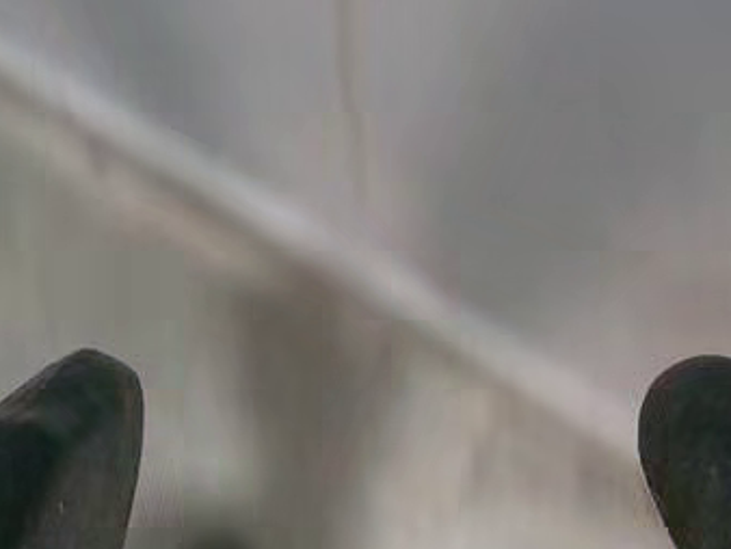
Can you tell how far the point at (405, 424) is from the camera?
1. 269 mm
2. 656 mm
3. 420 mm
2.
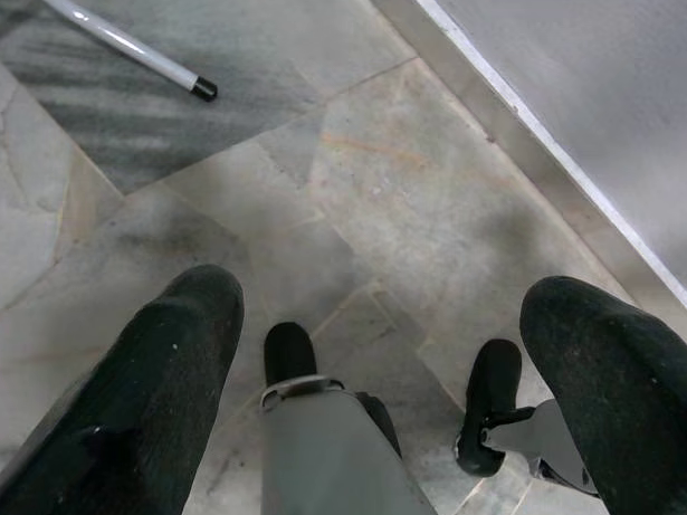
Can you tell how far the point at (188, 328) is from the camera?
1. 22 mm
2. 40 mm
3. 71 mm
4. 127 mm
3.
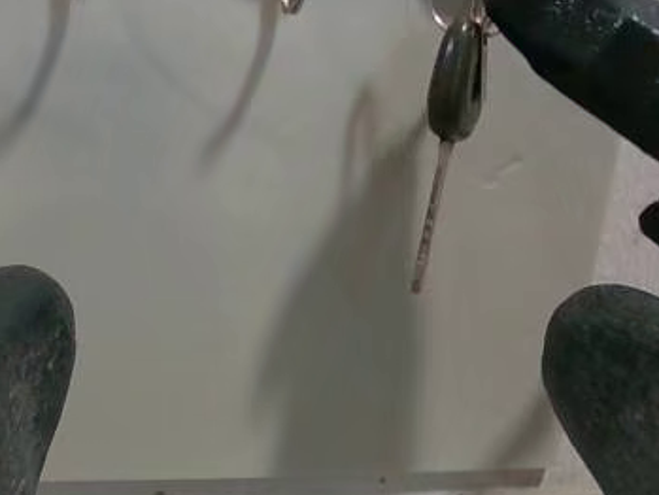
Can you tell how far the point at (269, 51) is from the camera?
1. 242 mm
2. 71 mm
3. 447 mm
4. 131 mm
1.
